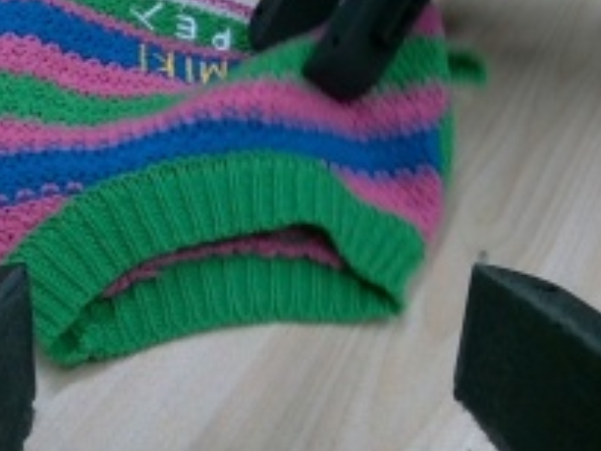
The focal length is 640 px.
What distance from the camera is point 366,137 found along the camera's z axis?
203 millimetres

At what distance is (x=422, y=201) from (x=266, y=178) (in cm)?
5.4

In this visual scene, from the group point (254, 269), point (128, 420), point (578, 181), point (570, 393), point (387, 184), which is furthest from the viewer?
point (578, 181)

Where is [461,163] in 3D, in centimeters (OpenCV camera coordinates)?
(5.5, -2.1, 23.9)

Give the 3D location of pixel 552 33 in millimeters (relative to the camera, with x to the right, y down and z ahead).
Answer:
(111, -86, 316)

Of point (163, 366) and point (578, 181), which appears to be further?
point (578, 181)

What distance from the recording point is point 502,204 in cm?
23.0

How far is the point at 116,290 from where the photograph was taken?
159 mm

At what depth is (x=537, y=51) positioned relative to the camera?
11.93 inches

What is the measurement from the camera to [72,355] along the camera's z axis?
149 mm

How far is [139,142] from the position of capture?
0.174m

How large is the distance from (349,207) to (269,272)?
0.097 feet

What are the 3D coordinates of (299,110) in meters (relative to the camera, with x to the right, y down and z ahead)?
(-0.001, -0.033, 0.190)

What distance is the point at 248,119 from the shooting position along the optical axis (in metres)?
0.181

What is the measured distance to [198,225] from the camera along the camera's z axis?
166 millimetres

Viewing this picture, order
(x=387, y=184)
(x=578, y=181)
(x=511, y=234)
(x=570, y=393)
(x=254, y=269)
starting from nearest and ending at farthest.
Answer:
1. (x=570, y=393)
2. (x=254, y=269)
3. (x=387, y=184)
4. (x=511, y=234)
5. (x=578, y=181)

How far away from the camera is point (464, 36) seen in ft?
0.975

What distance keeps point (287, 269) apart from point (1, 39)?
0.364ft

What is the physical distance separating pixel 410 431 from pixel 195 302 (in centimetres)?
6.4

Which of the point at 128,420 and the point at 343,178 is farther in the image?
the point at 343,178

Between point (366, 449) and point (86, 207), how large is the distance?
0.301 feet

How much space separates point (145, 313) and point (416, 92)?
10.8 cm

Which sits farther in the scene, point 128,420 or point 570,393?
point 128,420
